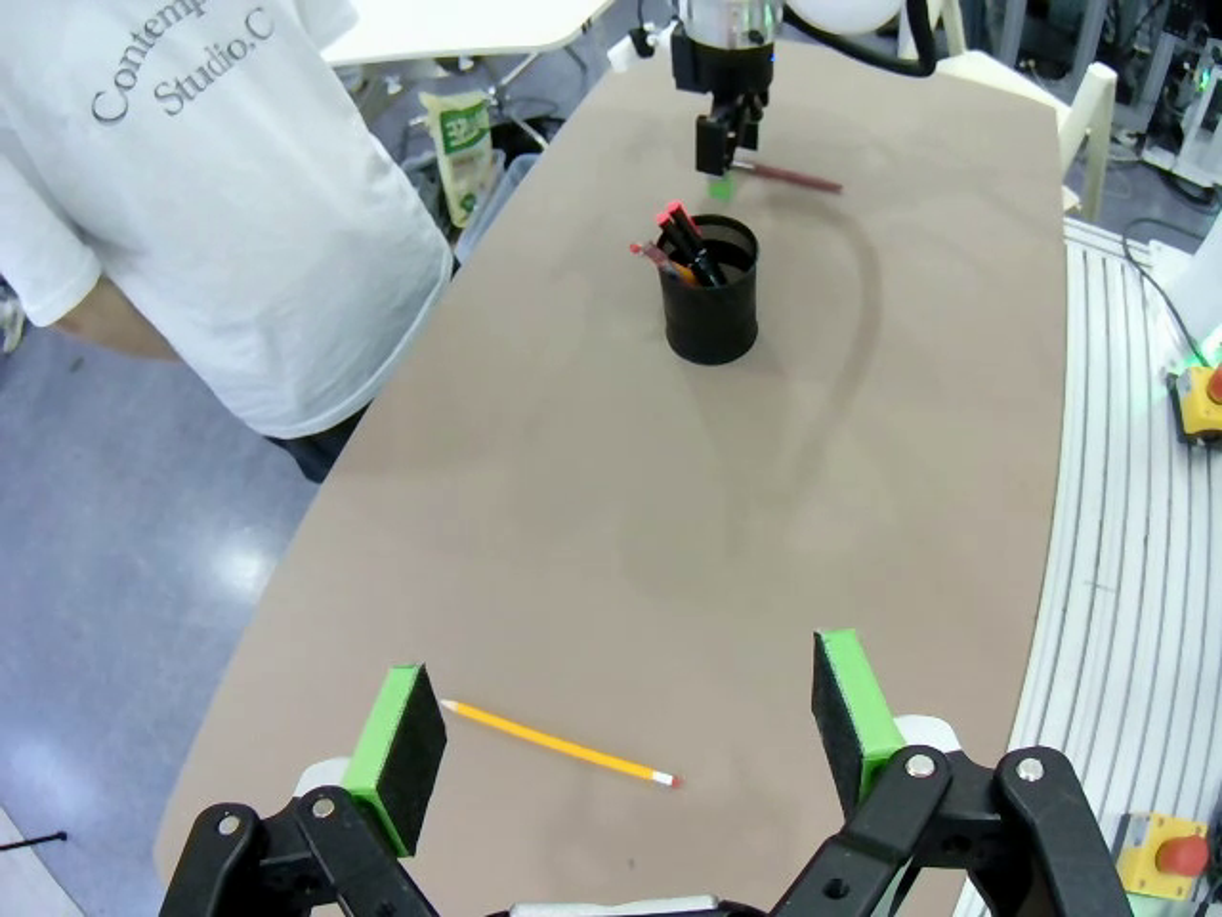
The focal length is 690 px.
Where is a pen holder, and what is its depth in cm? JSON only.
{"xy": [711, 319], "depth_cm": 54.1}
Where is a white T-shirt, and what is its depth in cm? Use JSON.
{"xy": [188, 157], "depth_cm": 49.5}
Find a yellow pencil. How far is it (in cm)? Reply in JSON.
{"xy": [461, 707], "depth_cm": 48.2}
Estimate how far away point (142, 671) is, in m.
1.593
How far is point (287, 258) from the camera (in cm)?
63.5
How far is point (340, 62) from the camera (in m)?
1.037
